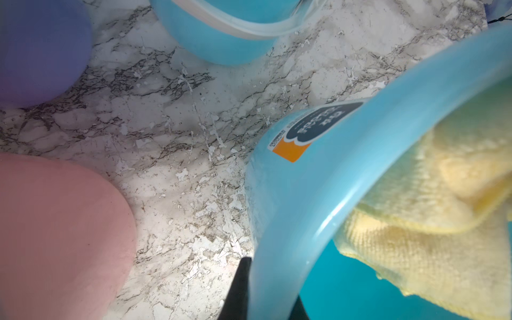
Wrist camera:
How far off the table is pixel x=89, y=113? Its height is 0.000 m.
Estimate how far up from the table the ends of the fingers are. The drop is 0.151 m.
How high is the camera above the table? It's 0.244 m up.
